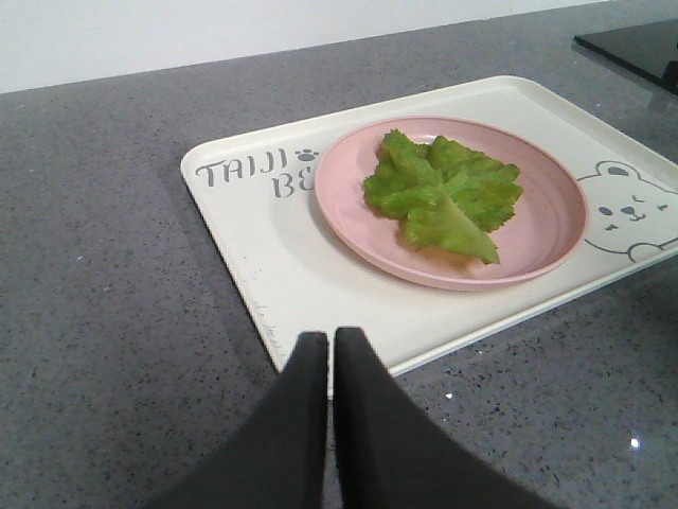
Q: Which one is more distant from the lens: the point at <553, 370> or the point at <149, 82>?
A: The point at <149, 82>.
Q: In this image, which is closer: the point at <266, 360> or the point at <243, 492>?
A: The point at <243, 492>.
Q: Tell me the distance from the camera to the point at <123, 153>. I need it in centimeters. A rough figure will do. Say it as you would aloud.
A: Forty-six centimetres.
Q: Depth estimate for the point at <572, 335>, please. I need it in centimeters. A rough figure will do. Say it as you would aloud.
A: Thirty-two centimetres.
